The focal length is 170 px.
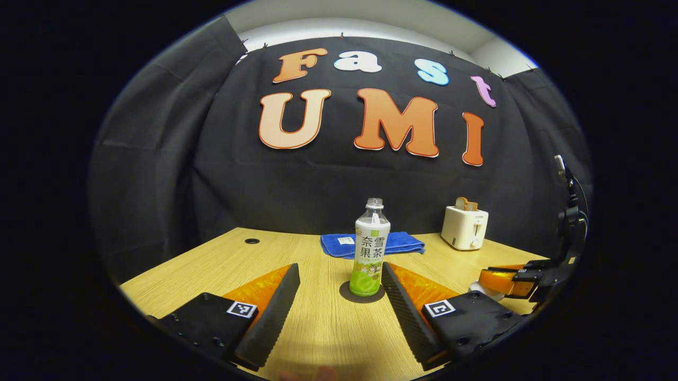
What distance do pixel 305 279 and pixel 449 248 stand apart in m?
0.520

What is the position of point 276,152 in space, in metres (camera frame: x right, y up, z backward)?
(-0.262, 0.195, -0.652)

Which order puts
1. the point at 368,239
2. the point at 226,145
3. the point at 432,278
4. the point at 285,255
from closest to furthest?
the point at 368,239
the point at 432,278
the point at 285,255
the point at 226,145

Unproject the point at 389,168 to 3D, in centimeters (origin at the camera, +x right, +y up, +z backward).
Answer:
(20.4, 11.7, -66.4)

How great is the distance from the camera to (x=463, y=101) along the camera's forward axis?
61.8cm

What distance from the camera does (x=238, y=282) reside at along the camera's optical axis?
0.923ft

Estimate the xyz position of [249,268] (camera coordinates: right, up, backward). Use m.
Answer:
(-0.236, -0.223, -0.360)

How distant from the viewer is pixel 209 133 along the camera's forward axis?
0.580 m

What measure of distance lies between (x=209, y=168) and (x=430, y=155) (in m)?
0.998

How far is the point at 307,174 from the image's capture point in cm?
66.4

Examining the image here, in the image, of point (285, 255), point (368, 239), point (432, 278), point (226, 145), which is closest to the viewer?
point (368, 239)

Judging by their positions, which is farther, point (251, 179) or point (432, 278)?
point (251, 179)

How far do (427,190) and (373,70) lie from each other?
0.717 m

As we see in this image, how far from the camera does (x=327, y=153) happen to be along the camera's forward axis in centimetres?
65.5

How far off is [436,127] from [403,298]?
808mm

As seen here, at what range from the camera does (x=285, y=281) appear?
11.1 centimetres

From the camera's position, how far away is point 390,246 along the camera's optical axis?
51.1 centimetres

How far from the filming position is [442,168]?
2.175 ft

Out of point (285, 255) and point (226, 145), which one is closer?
point (285, 255)

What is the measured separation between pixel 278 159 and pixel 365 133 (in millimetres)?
374

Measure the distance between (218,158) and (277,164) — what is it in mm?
299

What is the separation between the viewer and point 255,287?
9.6 centimetres

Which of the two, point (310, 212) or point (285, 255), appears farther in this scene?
point (310, 212)
